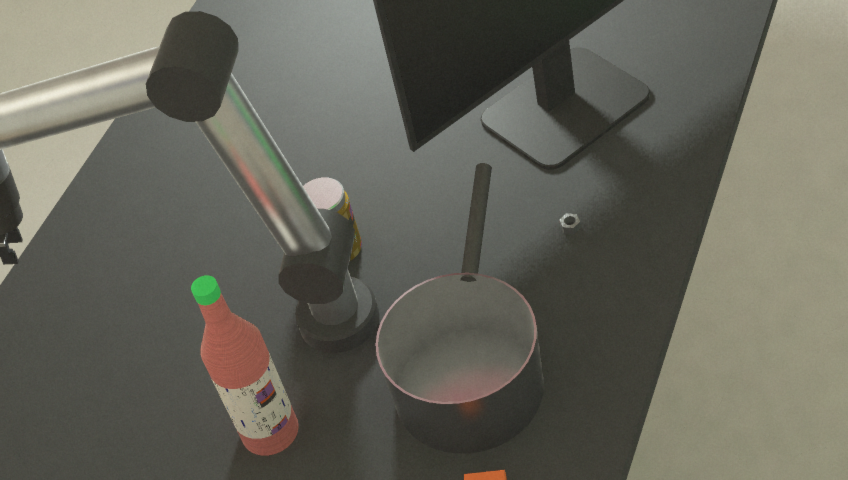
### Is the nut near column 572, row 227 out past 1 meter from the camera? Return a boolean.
true

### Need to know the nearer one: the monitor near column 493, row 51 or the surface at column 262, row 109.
the monitor near column 493, row 51

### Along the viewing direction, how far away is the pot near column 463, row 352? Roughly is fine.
1.8 meters

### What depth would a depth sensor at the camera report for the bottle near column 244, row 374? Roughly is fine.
1.6 meters

